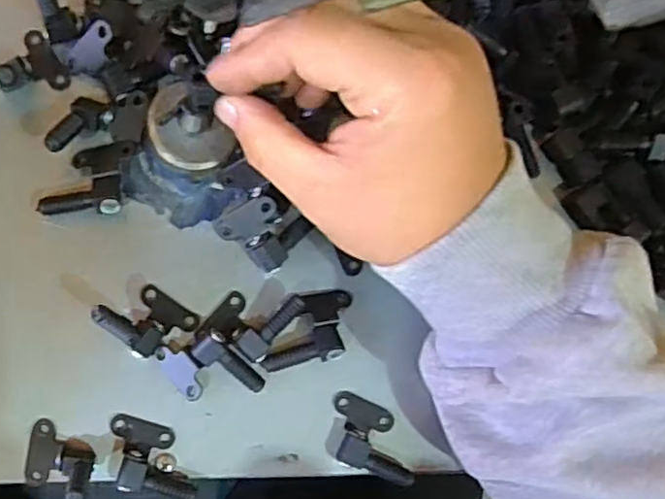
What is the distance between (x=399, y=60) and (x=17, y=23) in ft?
0.620

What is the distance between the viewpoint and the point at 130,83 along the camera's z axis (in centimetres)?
28.7

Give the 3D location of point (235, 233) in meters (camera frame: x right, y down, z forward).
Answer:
(-0.046, -0.006, 0.291)

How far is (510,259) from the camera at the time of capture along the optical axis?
9.45 inches

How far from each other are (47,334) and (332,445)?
13.9cm

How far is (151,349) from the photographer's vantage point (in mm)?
267

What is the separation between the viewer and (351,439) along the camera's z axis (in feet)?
0.934

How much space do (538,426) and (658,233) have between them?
0.433ft

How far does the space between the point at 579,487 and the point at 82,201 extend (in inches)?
8.93

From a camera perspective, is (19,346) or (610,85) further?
(610,85)

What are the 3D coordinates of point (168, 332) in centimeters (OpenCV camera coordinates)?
(-7.4, 3.7, 27.6)

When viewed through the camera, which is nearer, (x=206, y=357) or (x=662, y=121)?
(x=206, y=357)

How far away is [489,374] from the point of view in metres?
0.248

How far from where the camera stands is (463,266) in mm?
237

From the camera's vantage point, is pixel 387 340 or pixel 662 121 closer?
pixel 387 340

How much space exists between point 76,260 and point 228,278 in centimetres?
7.0

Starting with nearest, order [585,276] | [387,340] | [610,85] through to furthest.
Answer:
[585,276]
[387,340]
[610,85]

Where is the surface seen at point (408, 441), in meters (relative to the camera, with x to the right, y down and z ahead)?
(0.034, 0.090, 0.298)

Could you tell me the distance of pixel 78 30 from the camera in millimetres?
285

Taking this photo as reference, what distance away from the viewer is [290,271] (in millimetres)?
299

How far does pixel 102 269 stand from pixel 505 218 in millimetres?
165

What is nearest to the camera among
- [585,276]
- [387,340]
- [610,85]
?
[585,276]

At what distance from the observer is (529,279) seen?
24.2 centimetres
